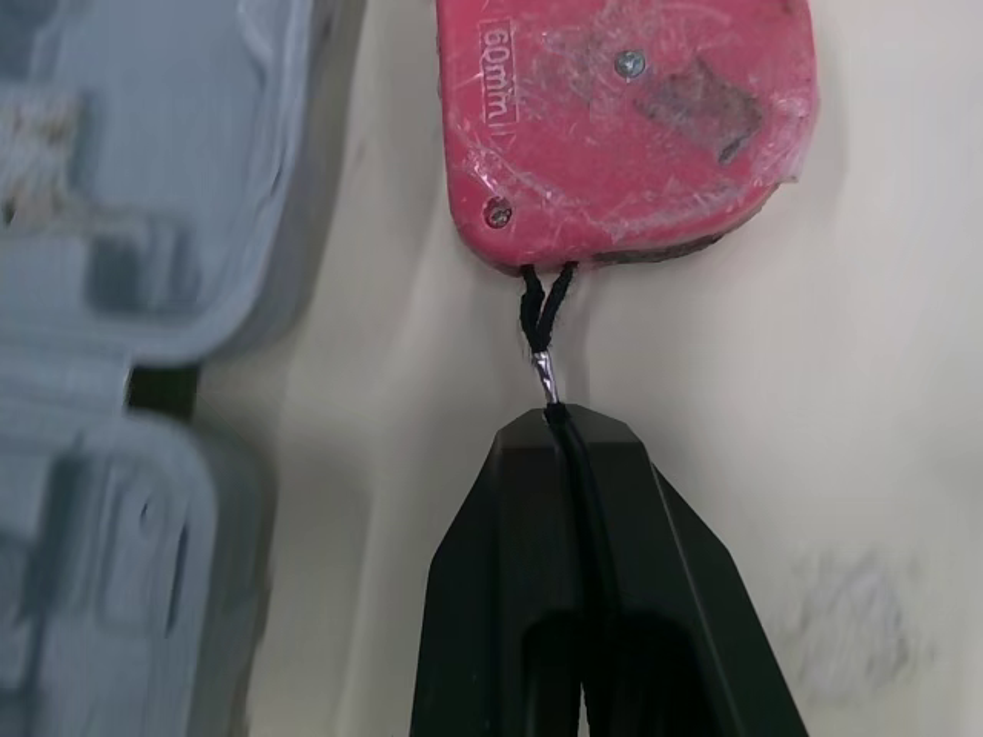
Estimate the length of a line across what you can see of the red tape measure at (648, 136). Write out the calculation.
Physical span ≈ 5.4 cm
Edges: (444, 136), (810, 136)
Apparent span = 810 - 444 = 366 px
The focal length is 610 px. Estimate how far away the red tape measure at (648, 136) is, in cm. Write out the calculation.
Depth = focal length · physical span / apparent span = 610 · 5.4 / 366 = 9.0 cm
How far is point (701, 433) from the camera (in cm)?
9.7
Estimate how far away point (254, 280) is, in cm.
9.5
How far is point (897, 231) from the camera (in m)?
0.095
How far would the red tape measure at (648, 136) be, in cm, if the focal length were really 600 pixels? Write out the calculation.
Depth = focal length · physical span / apparent span = 600 · 5.4 / 366 = 8.9 cm
